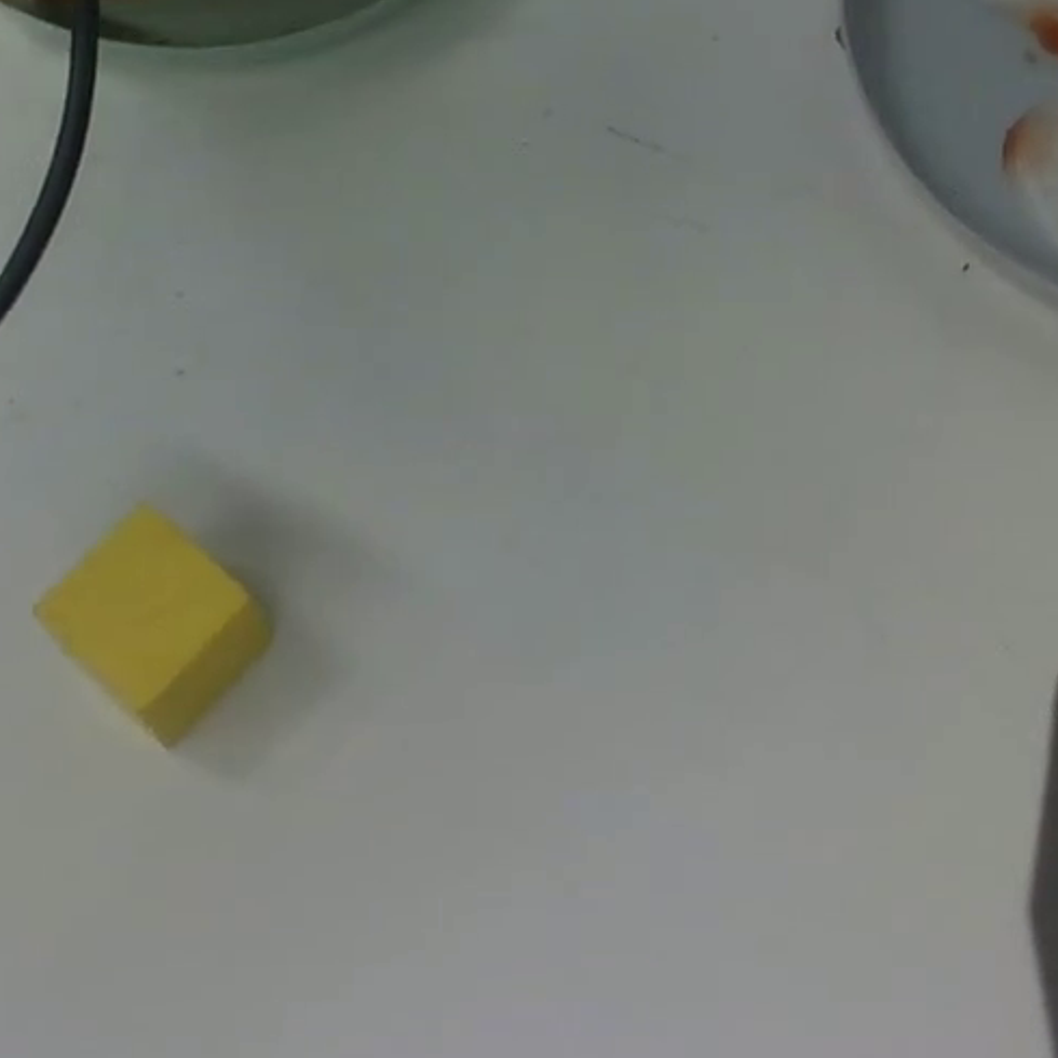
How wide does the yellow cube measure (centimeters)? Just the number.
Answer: 4.3
